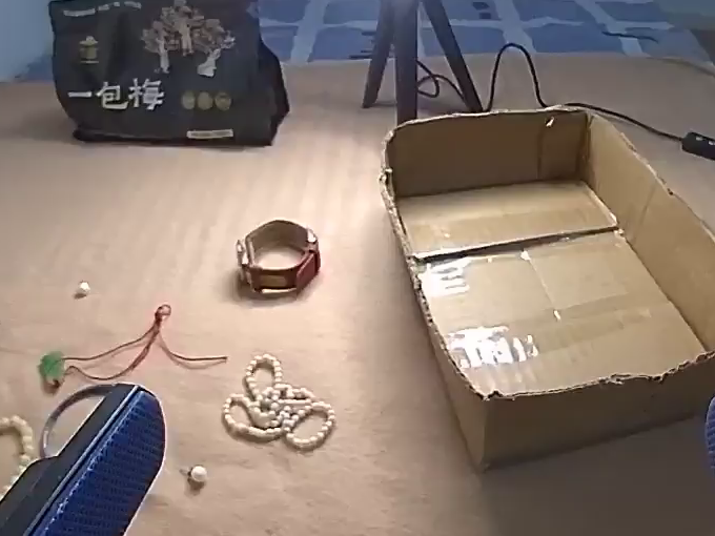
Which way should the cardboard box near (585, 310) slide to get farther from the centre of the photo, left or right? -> Right.
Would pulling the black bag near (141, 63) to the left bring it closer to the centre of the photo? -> No.
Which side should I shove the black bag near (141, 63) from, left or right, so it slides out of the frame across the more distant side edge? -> Left.
